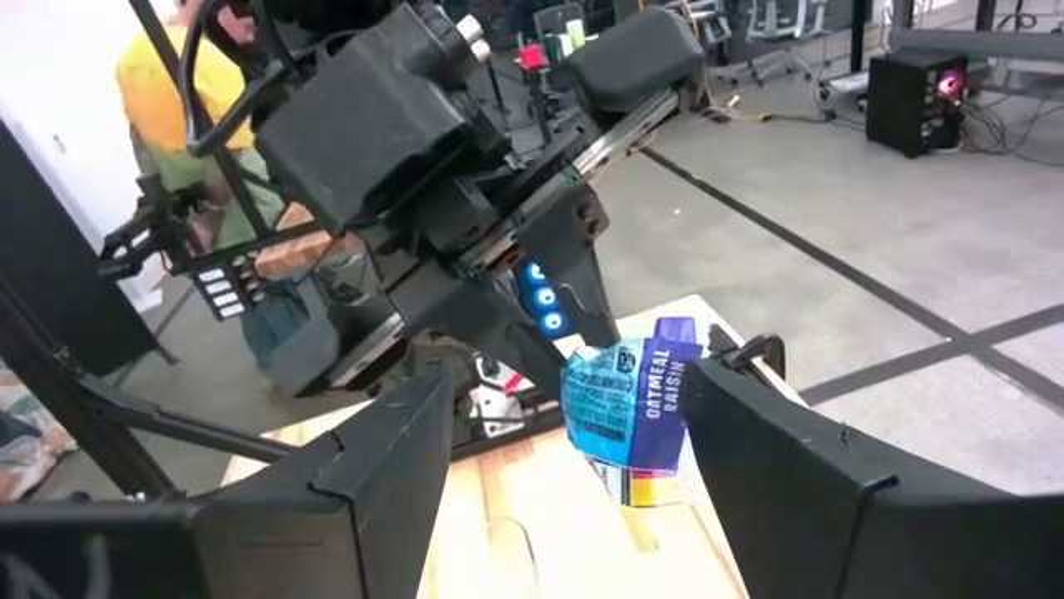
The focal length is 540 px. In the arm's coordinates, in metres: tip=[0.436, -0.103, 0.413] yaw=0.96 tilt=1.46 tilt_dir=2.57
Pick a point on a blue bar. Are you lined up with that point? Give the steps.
Blue bar: pixel (632, 400)
Spot straight below the gripper: (607, 473)
Gap right in the image ≈ 0.009 m
Gap up in the image ≈ 0.006 m
Image right, in the arm's axes = (cos(yaw), sin(yaw)) = (cos(0.96), sin(0.96)) = (0.574, 0.819)
Image up, in the arm's axes = (-sin(yaw), cos(yaw)) = (-0.819, 0.574)
Move = gap right × image right + gap up × image up = 0.009 × (0.574, 0.819) + 0.006 × (-0.819, 0.574) = (0.000, 0.011) m
New position = tip + move = (0.436, -0.103) + (0.000, 0.011) = (0.436, -0.092) m
Distance to move = √(0.000² + 0.011²) = 0.011 m
Lined up (within 0.02 m)? 0.011 < 0.02, so yes
